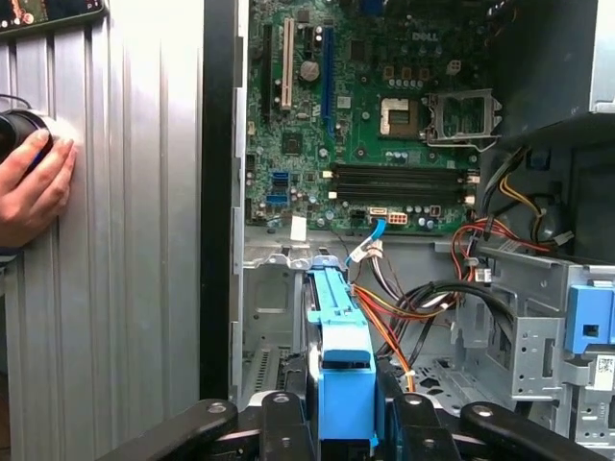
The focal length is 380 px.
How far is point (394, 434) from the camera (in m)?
0.107
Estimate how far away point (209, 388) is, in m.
0.253
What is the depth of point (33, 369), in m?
0.424
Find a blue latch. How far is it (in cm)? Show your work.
Location: (590, 326)
Edges: (590, 286), (590, 344)
Size in pixels = 344 - 286 = 58 px
Actual size ≈ 4.0 cm
Depth = focal length * actual size / size in pixels = 380 * 4.0 / 58 = 26.2 cm
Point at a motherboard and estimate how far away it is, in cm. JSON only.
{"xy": [372, 106], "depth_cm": 40.0}
